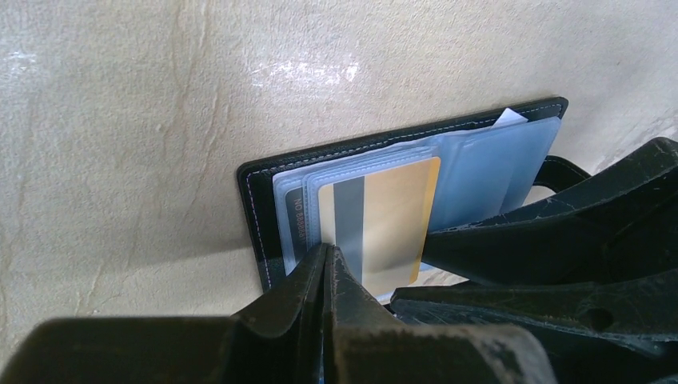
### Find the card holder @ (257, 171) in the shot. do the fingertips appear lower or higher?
Lower

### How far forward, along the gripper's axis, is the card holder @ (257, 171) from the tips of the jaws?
Around 5 mm

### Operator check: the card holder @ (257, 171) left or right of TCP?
Left

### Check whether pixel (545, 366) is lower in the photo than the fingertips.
Yes

